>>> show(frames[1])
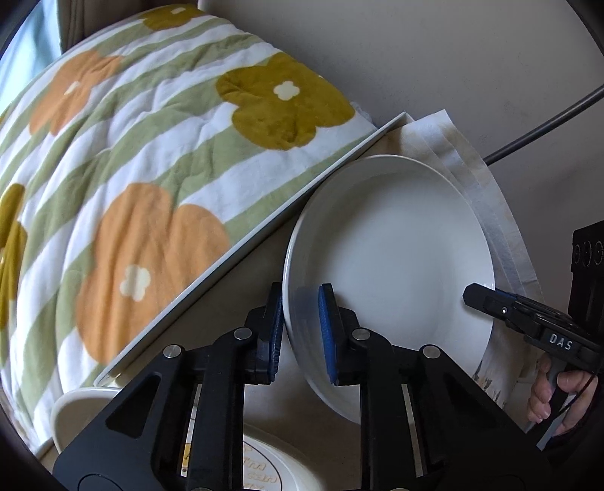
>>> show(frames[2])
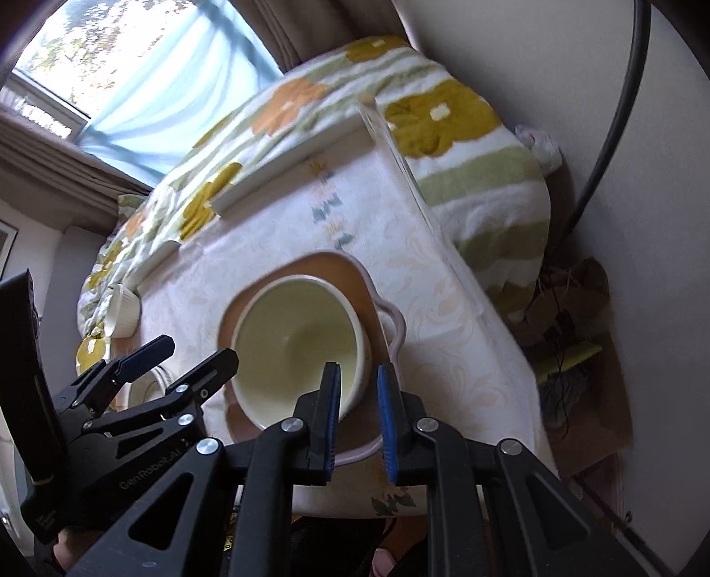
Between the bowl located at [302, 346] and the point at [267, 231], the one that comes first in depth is the bowl located at [302, 346].
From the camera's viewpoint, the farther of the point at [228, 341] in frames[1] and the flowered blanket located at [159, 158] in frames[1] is the flowered blanket located at [159, 158] in frames[1].
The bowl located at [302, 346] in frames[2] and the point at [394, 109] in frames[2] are 60.5 cm apart.
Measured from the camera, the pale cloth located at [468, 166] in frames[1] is 13.1 cm away.
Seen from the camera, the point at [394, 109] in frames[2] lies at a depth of 56.4 cm.
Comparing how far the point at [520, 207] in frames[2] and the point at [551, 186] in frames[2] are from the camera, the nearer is the point at [520, 207] in frames[2].
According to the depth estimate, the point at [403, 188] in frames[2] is 25.4 cm from the camera.
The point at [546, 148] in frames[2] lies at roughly 45.7 cm from the camera.
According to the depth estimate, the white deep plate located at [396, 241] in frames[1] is 14.7 cm from the camera.
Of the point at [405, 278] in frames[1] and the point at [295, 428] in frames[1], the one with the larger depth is the point at [405, 278] in frames[1].
